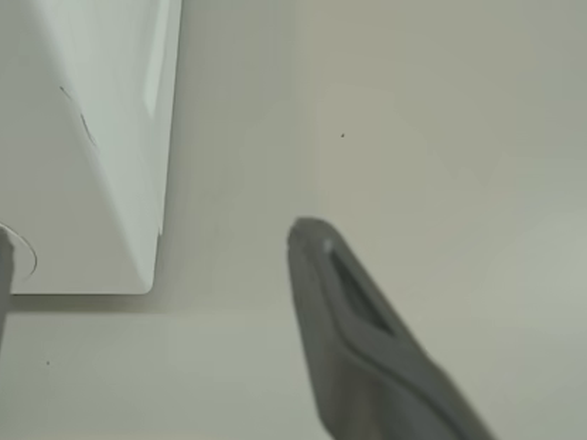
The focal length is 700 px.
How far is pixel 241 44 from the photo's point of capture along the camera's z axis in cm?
53.0

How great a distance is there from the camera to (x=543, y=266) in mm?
440

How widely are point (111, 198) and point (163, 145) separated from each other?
12.6cm

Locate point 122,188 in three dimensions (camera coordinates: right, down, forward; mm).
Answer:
(-78, -14, 311)

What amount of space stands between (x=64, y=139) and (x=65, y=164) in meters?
0.019

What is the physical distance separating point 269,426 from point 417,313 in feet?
0.350

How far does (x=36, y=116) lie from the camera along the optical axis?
0.250 m

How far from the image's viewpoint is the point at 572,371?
0.409m

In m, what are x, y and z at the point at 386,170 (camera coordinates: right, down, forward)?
(0.058, -0.034, 0.472)

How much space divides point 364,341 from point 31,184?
0.782ft

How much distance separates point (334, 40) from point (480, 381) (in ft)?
0.860

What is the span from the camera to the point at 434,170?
47.3cm

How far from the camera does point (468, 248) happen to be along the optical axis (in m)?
0.446

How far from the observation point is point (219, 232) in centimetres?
44.7

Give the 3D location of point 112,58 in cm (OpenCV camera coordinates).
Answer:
(-7.9, -7.1, 29.4)

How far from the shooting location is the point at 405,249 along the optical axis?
1.454 ft

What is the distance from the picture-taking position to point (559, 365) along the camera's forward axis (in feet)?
1.346
